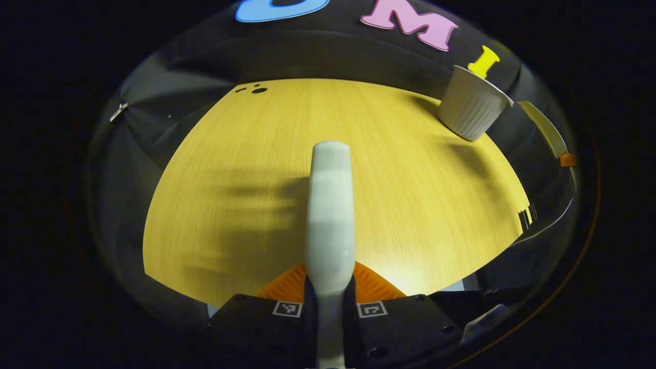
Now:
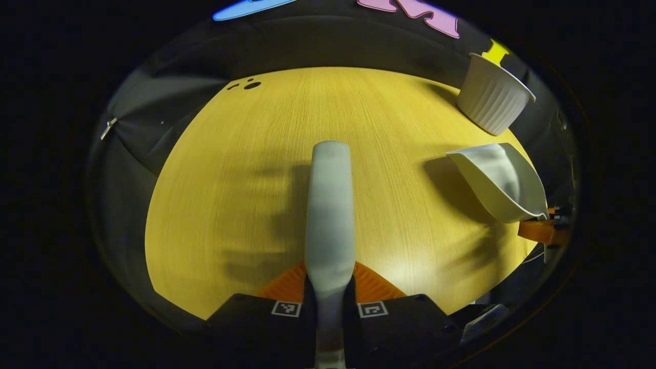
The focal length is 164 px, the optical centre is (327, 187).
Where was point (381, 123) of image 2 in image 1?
[371, 130]
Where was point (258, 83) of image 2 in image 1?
[265, 88]
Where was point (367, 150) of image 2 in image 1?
[359, 150]
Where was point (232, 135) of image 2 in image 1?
[243, 131]
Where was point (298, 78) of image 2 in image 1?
[300, 87]
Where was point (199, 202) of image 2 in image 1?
[210, 186]
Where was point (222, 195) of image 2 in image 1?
[235, 179]
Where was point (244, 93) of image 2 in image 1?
[252, 96]
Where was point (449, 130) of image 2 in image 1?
[430, 138]
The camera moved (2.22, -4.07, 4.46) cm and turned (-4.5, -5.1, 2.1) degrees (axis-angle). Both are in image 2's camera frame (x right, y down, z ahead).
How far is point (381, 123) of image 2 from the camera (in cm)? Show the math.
Same point in image 1: (371, 130)
Lens distortion: too large to triangulate
Depth ≈ 27.2 cm
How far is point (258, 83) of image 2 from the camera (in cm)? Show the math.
Same point in image 1: (265, 88)
Lens distortion: too large to triangulate
Depth ≈ 38.6 cm
